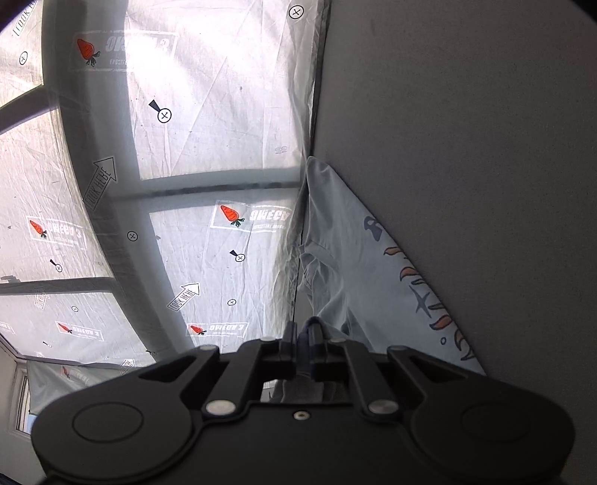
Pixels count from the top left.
Q1. Pick the farther one: the spot at <519, 294> or the spot at <281, 210>.
A1. The spot at <281, 210>.

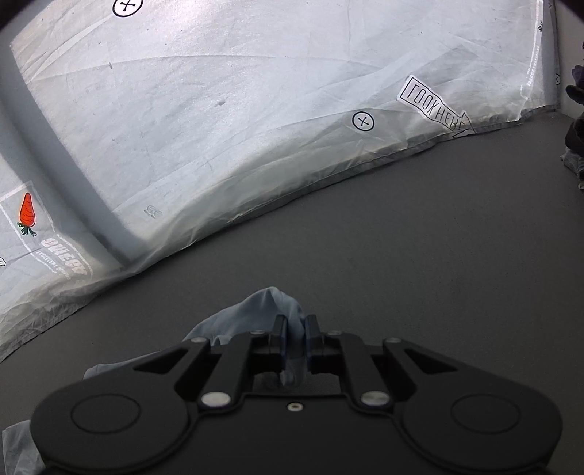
Q2. Pick the farther one: the spot at <503, 357> or the spot at <328, 141>.
A2. The spot at <328, 141>.

